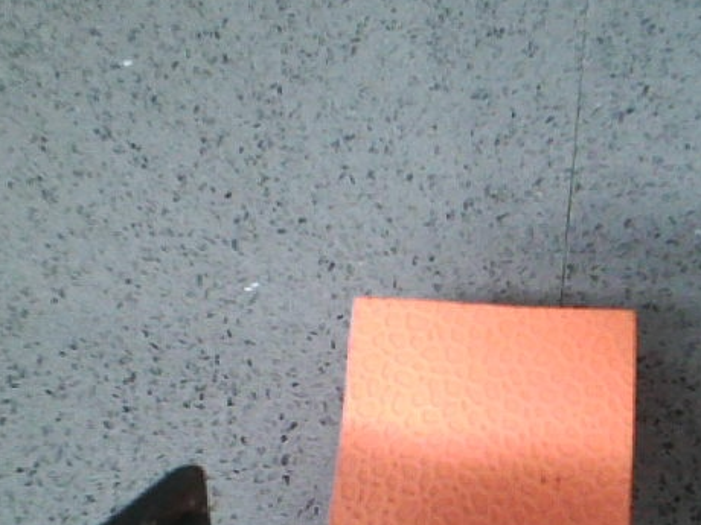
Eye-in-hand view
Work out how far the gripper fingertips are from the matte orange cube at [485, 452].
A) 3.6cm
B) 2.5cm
A
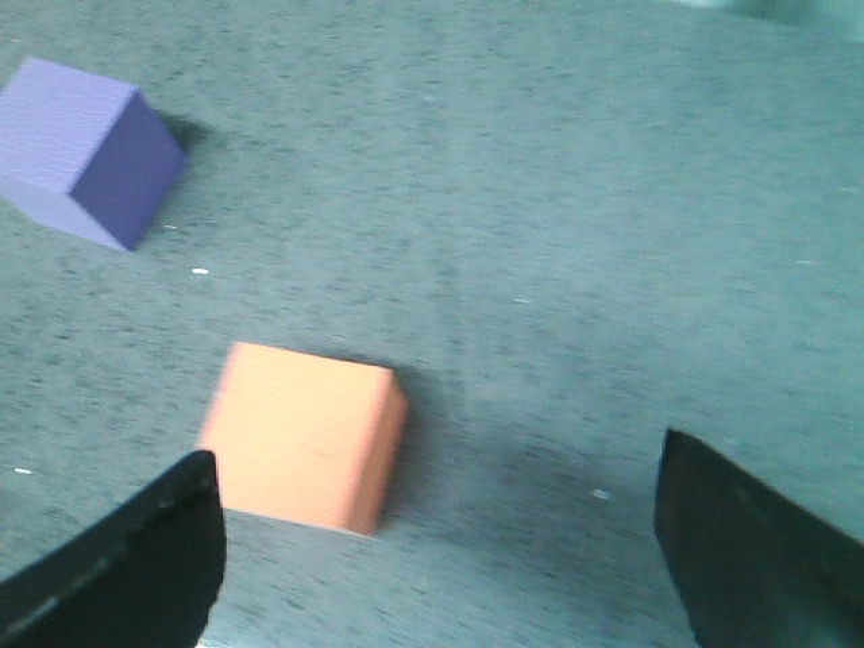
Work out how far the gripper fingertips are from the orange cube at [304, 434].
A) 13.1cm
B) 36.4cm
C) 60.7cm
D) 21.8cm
A
